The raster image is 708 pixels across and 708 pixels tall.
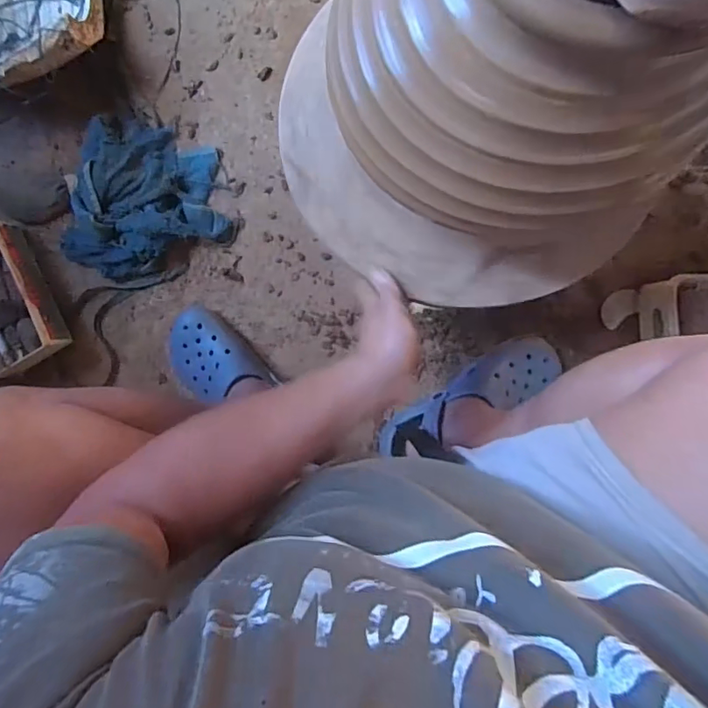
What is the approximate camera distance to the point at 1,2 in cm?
69.0

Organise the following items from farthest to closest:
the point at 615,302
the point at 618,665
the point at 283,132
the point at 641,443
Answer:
the point at 615,302 → the point at 283,132 → the point at 641,443 → the point at 618,665

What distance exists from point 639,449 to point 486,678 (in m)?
0.27

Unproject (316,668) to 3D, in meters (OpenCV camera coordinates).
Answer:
(-0.019, 0.119, 0.226)

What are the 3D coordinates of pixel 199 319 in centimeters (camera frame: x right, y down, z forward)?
(-24.3, -5.5, 75.5)

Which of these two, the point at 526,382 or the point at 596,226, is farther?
the point at 526,382

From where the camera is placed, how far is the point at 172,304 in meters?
0.80

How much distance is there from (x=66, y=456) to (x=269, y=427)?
168mm

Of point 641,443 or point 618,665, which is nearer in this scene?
point 618,665

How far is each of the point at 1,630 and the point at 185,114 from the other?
76.8 cm

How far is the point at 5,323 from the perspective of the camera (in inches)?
29.05

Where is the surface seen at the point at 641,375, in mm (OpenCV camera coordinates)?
(219, 9, 460)

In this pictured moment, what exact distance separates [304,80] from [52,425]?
42.0 centimetres

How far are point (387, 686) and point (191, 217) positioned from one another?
68.6cm

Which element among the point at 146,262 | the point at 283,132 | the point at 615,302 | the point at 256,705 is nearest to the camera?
the point at 256,705

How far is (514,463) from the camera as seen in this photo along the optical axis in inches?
20.41

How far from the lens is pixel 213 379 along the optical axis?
748 mm

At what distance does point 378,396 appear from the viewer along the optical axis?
0.48m

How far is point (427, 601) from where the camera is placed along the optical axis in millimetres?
265

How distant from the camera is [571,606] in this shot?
0.29 meters

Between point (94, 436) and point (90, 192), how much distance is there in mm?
480

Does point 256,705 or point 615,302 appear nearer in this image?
point 256,705

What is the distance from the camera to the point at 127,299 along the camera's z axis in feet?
2.58
